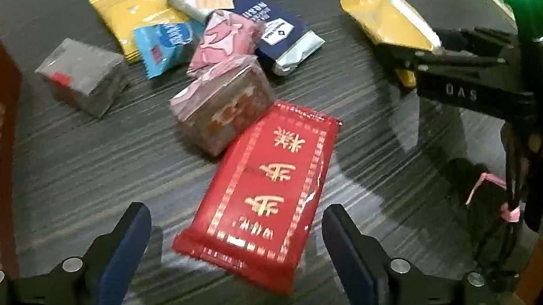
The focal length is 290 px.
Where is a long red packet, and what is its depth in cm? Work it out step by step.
Position in the image: (271, 183)
Endpoints: (215, 172), (316, 209)
Span in pixels = sqrt((316 - 215)**2 + (209 - 172)**2) = 108 px
True span ~ 5.4 cm
Distance = focal length * true span / span in pixels = 290 * 5.4 / 108 = 14.5 cm
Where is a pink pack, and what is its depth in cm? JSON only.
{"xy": [227, 39], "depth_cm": 15.9}
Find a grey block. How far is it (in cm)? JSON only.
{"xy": [84, 81], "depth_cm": 15.7}
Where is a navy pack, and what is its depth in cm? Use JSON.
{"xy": [281, 34], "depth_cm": 19.0}
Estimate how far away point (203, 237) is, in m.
0.129
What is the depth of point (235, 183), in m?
0.140
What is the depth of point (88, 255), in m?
0.075
